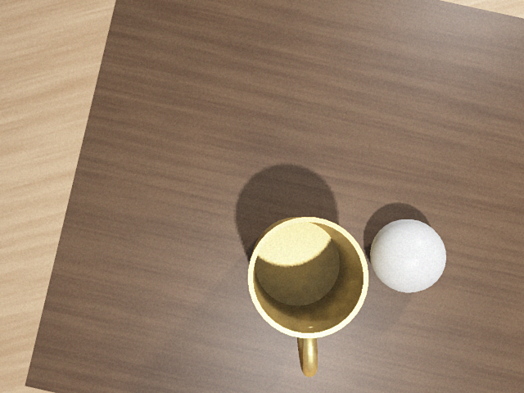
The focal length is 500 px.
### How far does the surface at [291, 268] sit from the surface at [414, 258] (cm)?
10.1 centimeters

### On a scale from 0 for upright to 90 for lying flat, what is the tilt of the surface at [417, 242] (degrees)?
66 deg

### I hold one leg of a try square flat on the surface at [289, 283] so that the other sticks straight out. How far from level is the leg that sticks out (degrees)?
90 deg

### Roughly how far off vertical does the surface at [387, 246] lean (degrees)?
40 deg

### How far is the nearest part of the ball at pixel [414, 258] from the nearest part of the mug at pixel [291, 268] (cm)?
1.8 centimeters

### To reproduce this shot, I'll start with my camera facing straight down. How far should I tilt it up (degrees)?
2 deg

